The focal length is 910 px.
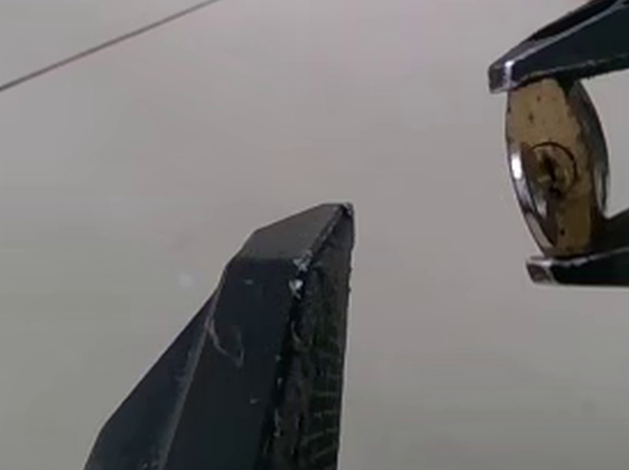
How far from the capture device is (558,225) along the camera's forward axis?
124mm

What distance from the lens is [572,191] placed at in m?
0.121

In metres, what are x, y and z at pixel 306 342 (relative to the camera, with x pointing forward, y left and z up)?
(0.074, 0.000, -0.009)

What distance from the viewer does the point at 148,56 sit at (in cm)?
37.7

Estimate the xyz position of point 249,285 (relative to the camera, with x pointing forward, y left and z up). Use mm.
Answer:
(77, 5, -4)

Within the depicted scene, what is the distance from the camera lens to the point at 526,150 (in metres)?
0.122

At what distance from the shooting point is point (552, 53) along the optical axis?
4.54 inches

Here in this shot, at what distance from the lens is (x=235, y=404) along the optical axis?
67mm

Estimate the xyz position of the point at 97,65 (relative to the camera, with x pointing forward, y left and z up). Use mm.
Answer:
(359, 83, 67)

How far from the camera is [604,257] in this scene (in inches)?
4.90

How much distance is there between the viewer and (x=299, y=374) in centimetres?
7.2

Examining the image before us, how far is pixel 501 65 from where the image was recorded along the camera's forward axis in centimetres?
11.8
